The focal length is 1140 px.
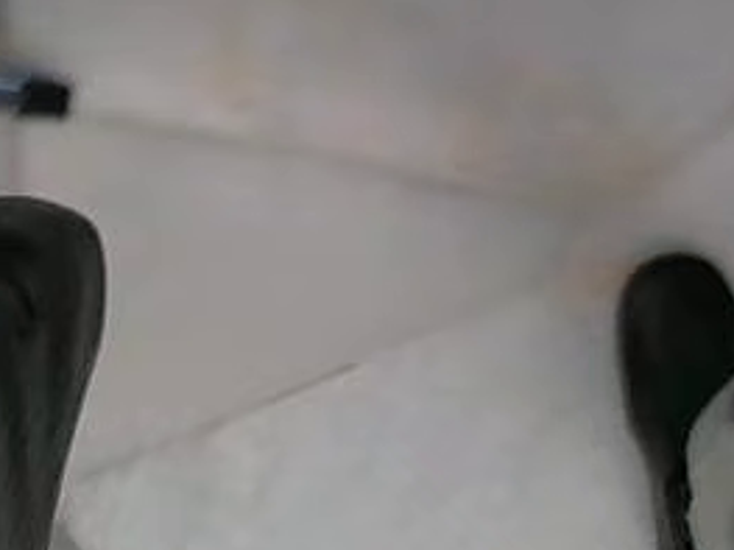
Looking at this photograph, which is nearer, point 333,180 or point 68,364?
point 68,364

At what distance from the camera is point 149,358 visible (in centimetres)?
67.9

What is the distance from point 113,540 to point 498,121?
343mm

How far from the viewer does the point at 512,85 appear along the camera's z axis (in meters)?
0.624

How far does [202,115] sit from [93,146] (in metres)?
0.069

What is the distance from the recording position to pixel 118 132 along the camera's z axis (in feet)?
2.164

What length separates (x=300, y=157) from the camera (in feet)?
2.122

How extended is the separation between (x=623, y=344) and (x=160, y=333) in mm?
269

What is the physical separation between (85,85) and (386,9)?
0.602 feet

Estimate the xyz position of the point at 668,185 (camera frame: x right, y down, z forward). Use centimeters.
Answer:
(16.7, -5.0, 62.2)

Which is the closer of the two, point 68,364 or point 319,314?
point 68,364

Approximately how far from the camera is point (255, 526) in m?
0.686

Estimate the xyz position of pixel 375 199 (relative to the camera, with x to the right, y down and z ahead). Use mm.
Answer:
(5, -44, 645)

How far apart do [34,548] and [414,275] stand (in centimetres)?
56.2

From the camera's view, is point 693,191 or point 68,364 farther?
point 693,191

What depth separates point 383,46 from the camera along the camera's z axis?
0.630m

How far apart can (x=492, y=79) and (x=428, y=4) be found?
5.6cm

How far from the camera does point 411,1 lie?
24.59 inches

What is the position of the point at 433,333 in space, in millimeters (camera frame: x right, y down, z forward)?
(38, 33, 652)

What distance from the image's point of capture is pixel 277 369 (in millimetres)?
669

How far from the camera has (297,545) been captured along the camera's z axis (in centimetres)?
68.4
